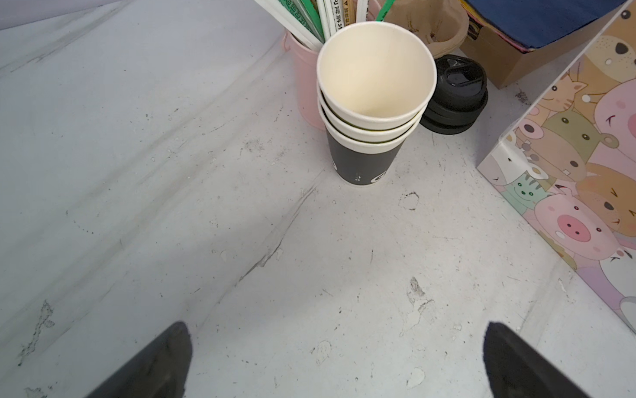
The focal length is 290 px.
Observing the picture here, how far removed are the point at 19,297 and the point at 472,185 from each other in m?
0.469

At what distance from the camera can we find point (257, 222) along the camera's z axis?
0.320 m

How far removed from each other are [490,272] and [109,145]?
445 millimetres

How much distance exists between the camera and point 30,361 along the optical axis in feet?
0.952

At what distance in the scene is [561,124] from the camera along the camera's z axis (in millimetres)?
209

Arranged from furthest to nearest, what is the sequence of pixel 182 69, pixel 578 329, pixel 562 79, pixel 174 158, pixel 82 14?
pixel 82 14 > pixel 182 69 > pixel 174 158 > pixel 578 329 > pixel 562 79

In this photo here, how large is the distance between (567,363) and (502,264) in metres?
0.091

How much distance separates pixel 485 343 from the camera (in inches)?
3.83

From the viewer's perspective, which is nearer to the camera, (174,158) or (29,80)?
(174,158)

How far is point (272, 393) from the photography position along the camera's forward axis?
268 mm

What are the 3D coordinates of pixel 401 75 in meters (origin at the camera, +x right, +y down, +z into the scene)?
(0.071, -0.097, 0.233)

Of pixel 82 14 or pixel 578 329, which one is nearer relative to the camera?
pixel 578 329

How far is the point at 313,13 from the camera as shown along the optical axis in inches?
10.78

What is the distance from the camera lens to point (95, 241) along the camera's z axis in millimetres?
323

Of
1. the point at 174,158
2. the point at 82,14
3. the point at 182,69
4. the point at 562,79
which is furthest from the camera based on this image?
the point at 82,14

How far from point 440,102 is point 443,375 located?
0.256 meters

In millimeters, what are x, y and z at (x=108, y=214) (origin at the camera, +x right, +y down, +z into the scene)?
(-221, 13, 333)

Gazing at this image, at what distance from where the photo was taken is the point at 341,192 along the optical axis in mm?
326

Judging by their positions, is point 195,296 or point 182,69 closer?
point 195,296

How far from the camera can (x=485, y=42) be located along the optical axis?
342 millimetres

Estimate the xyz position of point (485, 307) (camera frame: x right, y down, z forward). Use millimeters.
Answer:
(162, 97, 277)

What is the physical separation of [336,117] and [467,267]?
0.201 metres

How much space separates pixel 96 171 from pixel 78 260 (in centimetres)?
9.3
